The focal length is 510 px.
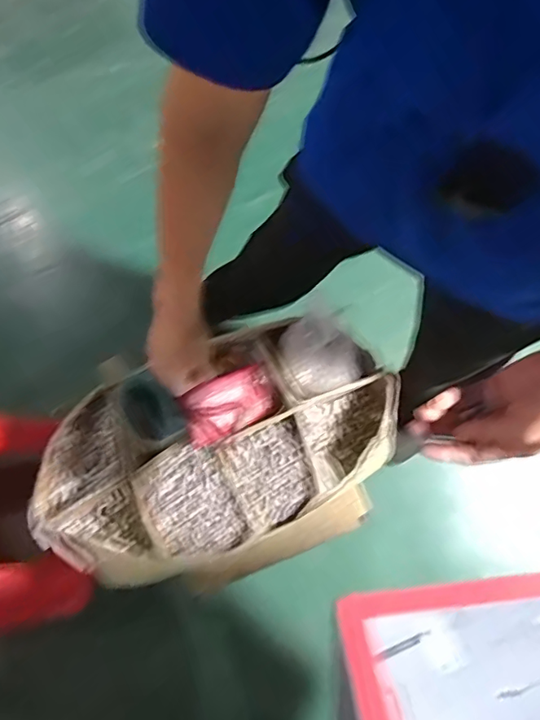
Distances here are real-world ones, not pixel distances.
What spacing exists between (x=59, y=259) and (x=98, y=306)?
0.164 meters

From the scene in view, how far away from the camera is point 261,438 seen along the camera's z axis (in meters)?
0.772

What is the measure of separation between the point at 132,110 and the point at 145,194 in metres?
0.270

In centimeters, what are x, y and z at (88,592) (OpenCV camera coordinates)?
(-37.0, 46.5, 108.5)

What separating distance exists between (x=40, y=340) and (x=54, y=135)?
604mm

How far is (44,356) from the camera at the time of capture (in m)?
1.288

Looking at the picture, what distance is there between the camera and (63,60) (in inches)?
55.65

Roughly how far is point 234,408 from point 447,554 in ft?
2.686

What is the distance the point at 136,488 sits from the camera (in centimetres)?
74.1

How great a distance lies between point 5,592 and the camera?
847 millimetres

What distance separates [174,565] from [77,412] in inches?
10.46

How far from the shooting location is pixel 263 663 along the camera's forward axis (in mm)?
1172

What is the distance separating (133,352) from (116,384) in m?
0.058

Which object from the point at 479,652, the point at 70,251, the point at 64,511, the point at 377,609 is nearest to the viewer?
the point at 377,609

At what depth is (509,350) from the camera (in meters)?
0.647

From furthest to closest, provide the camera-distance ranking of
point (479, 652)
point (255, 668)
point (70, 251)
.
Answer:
point (70, 251), point (255, 668), point (479, 652)

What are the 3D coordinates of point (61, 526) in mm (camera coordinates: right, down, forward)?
(-306, 239, 768)

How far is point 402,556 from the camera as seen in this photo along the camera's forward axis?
1280mm

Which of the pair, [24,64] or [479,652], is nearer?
[479,652]

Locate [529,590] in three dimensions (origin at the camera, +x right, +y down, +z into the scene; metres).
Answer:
(0.174, 0.151, 0.361)

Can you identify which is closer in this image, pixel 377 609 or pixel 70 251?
pixel 377 609

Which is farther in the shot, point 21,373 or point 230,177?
point 21,373

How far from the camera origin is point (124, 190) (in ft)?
4.528
